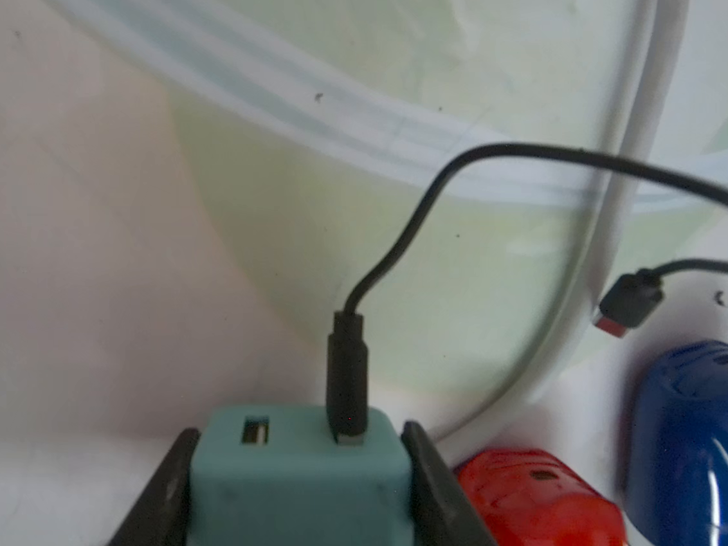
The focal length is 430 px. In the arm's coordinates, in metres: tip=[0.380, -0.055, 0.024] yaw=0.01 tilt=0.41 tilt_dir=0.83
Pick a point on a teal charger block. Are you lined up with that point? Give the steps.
Teal charger block: at (298, 503)
Going straight down, the gripper lands at: (302, 453)
Gap right in the picture: about -0.006 m
Gap up in the picture: about 0.008 m, after correcting for the viewing angle (in raw pixels, the point is below the landing spot)
Picture right, in the arm's axes = (cos(yaw), sin(yaw)) = (cos(0.01), sin(0.01)) = (1.000, 0.010)
Picture up, in the arm's axes = (-sin(yaw), cos(yaw)) = (-0.010, 1.000)
Move = gap right * picture right + gap up * picture up = -0.006 * (1.000, 0.010) + 0.008 * (-0.010, 1.000) = (-0.006, 0.008) m
Target = tip + move = (0.380, -0.055) + (-0.006, 0.008) = (0.374, -0.047) m
Distance to move = sqrt((-0.006)^2 + 0.008^2) = 0.010 m
Lined up (within 0.02 m)? 0.010 < 0.02, so yes
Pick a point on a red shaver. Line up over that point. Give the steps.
Red shaver: at (546, 516)
Going straight down, the gripper lands at: (302, 453)
Gap right in the picture: about 0.063 m
Gap up in the picture: about -0.025 m
Picture right, in the arm's axes = (cos(yaw), sin(yaw)) = (cos(0.01), sin(0.01)) = (1.000, 0.010)
Picture up, in the arm's axes = (-sin(yaw), cos(yaw)) = (-0.010, 1.000)
Move = gap right * picture right + gap up * picture up = 0.063 * (1.000, 0.010) + (-0.025) * (-0.010, 1.000) = (0.063, -0.024) m
Target = tip + move = (0.380, -0.055) + (0.063, -0.024) = (0.443, -0.079) m
Distance to move = sqrt(0.063^2 + (-0.024)^2) = 0.067 m
Lined up before moving (within 0.02 m)? 0.067 >= 0.02, so no
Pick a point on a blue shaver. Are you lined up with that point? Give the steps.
Blue shaver: at (719, 464)
Going straight down, the gripper lands at: (302, 453)
Gap right in the picture: about 0.125 m
Gap up in the picture: about -0.024 m
Picture right, in the arm's axes = (cos(yaw), sin(yaw)) = (cos(0.01), sin(0.01)) = (1.000, 0.010)
Picture up, in the arm's axes = (-sin(yaw), cos(yaw)) = (-0.010, 1.000)
Move = gap right * picture right + gap up * picture up = 0.125 * (1.000, 0.010) + (-0.024) * (-0.010, 1.000) = (0.125, -0.023) m
Target = tip + move = (0.380, -0.055) + (0.125, -0.023) = (0.505, -0.078) m
Distance to move = sqrt(0.125^2 + (-0.023)^2) = 0.127 m
Lined up (within 0.02 m)? 0.127 >= 0.02, so no
